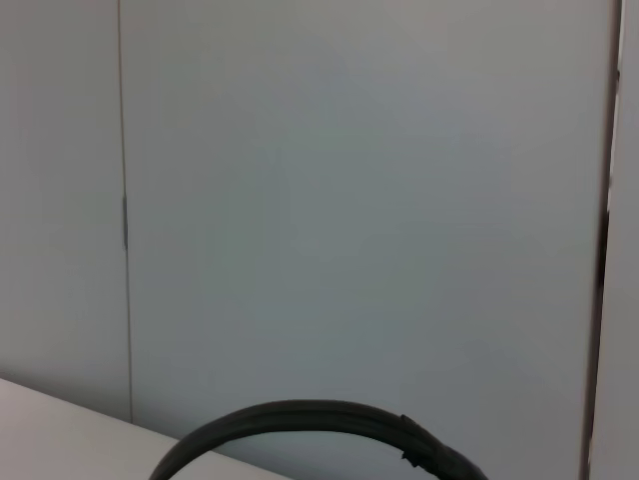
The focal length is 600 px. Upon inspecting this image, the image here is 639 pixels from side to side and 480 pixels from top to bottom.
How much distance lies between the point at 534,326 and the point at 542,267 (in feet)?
0.120

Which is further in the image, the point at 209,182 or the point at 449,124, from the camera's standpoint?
the point at 209,182

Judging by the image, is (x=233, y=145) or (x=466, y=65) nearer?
(x=466, y=65)

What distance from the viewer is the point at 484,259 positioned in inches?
14.73

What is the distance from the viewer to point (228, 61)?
452 millimetres

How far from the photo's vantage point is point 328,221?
16.80 inches

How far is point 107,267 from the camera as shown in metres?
0.551

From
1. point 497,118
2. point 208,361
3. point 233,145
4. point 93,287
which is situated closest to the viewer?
point 497,118

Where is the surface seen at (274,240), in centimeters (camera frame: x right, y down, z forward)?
(-3.9, -0.1, 45.4)

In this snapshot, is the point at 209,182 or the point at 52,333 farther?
the point at 52,333

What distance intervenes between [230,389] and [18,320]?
10.65 inches

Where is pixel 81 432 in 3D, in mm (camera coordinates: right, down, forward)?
(-211, 165, 527)

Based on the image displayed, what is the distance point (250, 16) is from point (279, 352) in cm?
24.9

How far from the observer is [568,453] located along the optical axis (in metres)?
0.367

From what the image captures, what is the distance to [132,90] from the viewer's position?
50.5cm

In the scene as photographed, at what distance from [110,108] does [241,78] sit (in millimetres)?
141

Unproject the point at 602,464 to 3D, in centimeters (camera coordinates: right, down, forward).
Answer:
(16.2, 13.1, 35.8)

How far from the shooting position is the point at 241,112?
0.452 metres

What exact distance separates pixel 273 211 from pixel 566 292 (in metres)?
0.210

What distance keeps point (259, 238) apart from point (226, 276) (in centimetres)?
4.7

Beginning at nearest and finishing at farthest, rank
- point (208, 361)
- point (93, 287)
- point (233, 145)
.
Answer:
point (233, 145) < point (208, 361) < point (93, 287)

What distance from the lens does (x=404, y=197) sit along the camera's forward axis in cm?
39.5

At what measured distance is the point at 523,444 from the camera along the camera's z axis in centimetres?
38.0
